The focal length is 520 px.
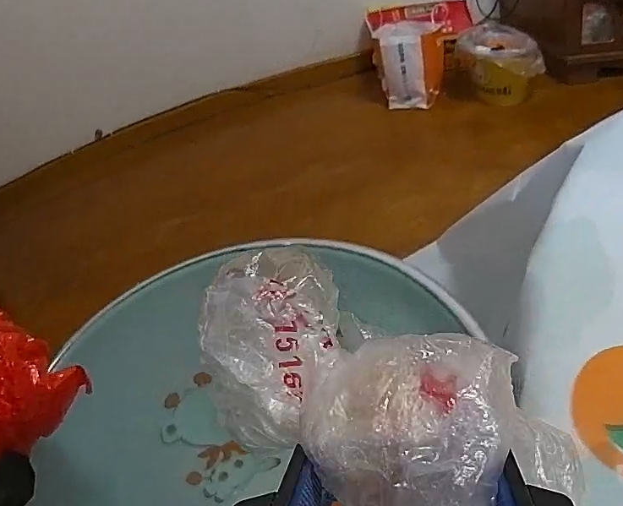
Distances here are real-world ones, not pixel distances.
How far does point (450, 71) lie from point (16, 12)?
5.198 ft

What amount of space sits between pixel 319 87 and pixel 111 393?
177.7 cm

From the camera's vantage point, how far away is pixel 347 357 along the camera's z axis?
0.398 feet

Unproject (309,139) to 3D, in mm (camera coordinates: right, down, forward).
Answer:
(-11, -355, 1615)

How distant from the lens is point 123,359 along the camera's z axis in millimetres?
267

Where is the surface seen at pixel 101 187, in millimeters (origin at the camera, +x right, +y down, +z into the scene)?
(-758, -251, 1762)

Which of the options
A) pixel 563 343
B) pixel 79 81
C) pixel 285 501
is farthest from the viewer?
pixel 79 81

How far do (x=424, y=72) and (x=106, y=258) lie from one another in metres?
1.090

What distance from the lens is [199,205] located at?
1489 millimetres

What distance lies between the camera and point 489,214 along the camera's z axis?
0.441 meters

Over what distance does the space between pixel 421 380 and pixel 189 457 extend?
25.0 cm

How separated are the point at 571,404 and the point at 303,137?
155.1 centimetres

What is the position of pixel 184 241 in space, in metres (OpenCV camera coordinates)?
(-0.342, -0.037, 1.381)

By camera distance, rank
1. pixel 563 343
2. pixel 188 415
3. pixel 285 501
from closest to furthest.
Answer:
pixel 285 501
pixel 563 343
pixel 188 415

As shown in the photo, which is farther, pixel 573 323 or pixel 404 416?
pixel 573 323

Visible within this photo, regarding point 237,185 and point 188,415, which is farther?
point 237,185

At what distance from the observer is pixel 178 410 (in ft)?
0.978

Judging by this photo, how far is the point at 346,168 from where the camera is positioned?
144.8 centimetres

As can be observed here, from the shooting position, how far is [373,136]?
154.4cm

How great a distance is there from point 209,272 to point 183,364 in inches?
2.50

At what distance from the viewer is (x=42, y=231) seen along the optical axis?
1659mm

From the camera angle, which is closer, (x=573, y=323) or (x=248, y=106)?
(x=573, y=323)

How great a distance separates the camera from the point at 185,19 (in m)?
1.728
